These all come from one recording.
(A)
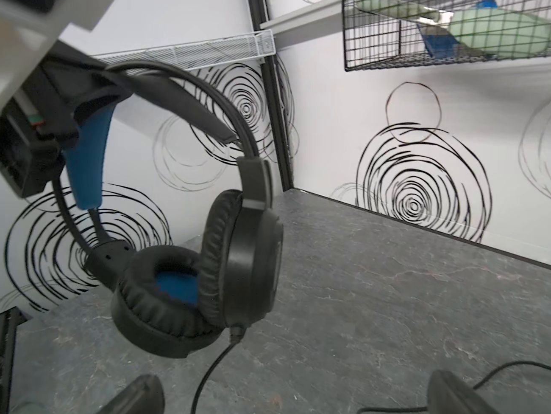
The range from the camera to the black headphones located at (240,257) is 203 millimetres.
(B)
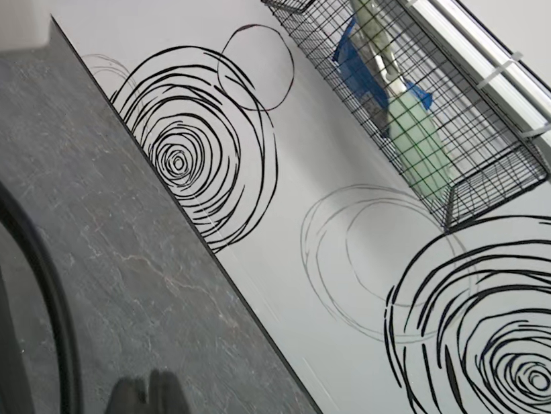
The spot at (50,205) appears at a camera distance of 485 millimetres.
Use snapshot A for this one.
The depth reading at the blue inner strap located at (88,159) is 246 millimetres.
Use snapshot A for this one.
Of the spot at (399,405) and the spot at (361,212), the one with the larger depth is the spot at (361,212).
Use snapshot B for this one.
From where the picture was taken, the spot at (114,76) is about 730 millimetres away.
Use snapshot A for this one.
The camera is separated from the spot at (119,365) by 433 millimetres.
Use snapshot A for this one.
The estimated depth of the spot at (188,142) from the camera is 765 millimetres.
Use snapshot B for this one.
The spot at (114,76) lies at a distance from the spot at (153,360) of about 456 millimetres.
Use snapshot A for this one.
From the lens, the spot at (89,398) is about 393 millimetres away.
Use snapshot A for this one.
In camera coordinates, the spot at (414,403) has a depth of 297 millimetres.
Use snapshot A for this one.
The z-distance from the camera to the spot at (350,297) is 452 millimetres.
